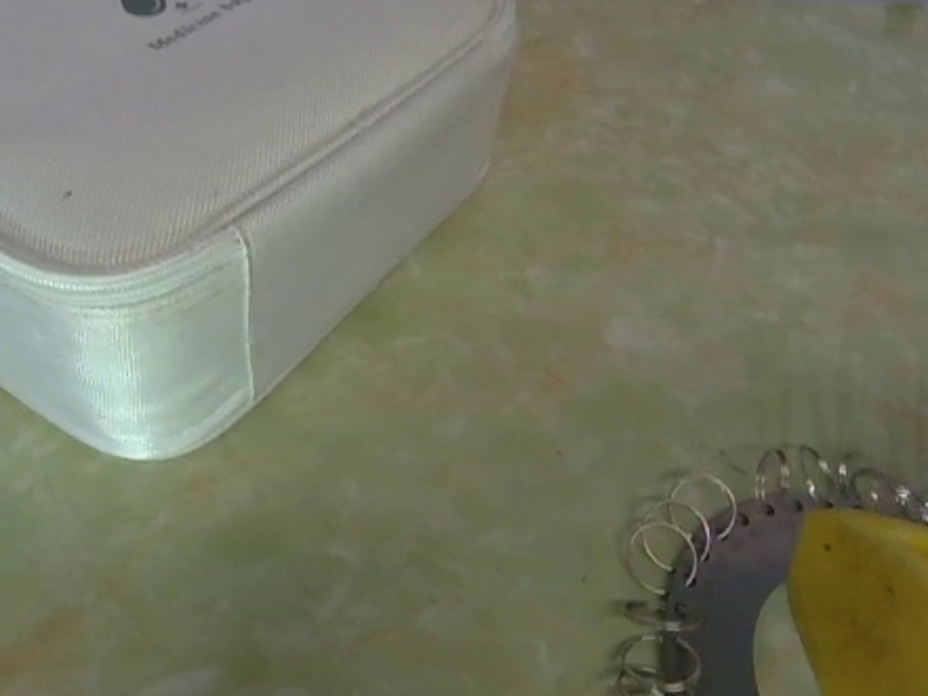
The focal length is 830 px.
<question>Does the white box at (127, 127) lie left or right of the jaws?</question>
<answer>Left.</answer>
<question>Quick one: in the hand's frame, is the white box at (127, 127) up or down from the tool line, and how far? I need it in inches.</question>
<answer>Down by 1.1 inches.</answer>
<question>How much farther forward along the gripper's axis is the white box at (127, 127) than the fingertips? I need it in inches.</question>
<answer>Roughly 7.3 inches.</answer>
